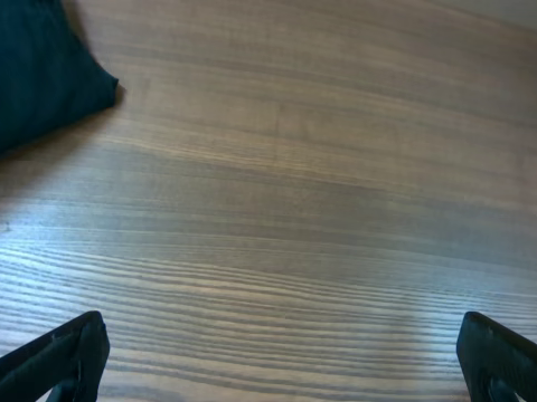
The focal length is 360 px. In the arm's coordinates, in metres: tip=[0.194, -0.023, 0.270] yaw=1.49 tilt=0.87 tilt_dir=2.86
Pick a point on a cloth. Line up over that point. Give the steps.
Cloth: pixel (18, 82)
Where the gripper would land: (215, 343)
Offset right in the picture ≈ -0.205 m
Offset up in the picture ≈ 0.222 m
Picture right, in the arm's axes = (cos(yaw), sin(yaw)) = (cos(1.49), sin(1.49)) = (0.081, 0.997)
Picture up, in the arm's axes = (-sin(yaw), cos(yaw)) = (-0.997, 0.081)
Move = offset right * picture right + offset up * picture up = -0.205 * (0.081, 0.997) + 0.222 * (-0.997, 0.081) = (-0.238, -0.186) m
New position = tip + move = (0.194, -0.023) + (-0.238, -0.186) = (-0.044, -0.209) m
Length of the move = sqrt((-0.238)^2 + (-0.186)^2) = 0.302 m
Lined up before the move (within 0.02 m)? 0.302 >= 0.02, so no
